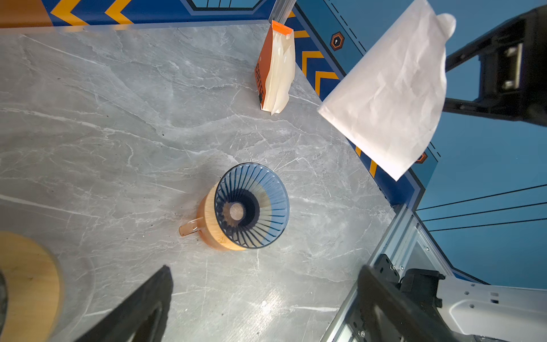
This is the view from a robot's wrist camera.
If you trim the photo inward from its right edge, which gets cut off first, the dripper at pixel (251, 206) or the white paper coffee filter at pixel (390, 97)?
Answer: the white paper coffee filter
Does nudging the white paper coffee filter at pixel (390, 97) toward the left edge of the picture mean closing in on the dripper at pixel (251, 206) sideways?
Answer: yes
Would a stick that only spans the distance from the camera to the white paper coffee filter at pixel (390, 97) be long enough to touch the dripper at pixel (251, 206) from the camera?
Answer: no
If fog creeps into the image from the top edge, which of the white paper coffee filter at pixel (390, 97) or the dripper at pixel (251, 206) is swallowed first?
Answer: the white paper coffee filter
